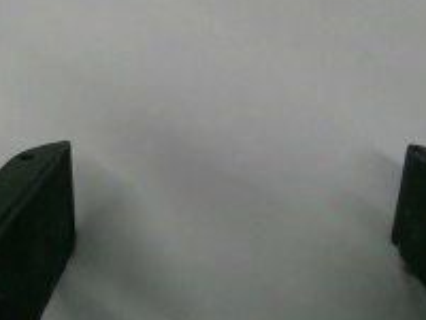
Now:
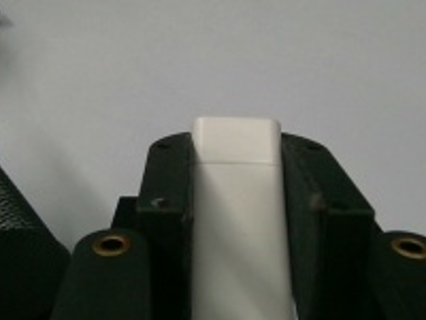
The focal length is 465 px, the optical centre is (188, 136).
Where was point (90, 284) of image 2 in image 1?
on the gripper
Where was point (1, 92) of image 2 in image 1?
out of view
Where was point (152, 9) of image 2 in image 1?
out of view
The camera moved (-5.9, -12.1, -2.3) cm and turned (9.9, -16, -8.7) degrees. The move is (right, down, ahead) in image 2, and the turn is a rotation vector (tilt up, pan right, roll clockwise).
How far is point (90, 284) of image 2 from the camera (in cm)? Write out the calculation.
Same point in image 1: it moves with the camera, so can't triangulate
Depth by eye ≈ 6.1 cm
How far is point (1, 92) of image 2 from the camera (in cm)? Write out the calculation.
Same point in image 1: out of view, so can't triangulate
Depth by eye ≈ 32.6 cm
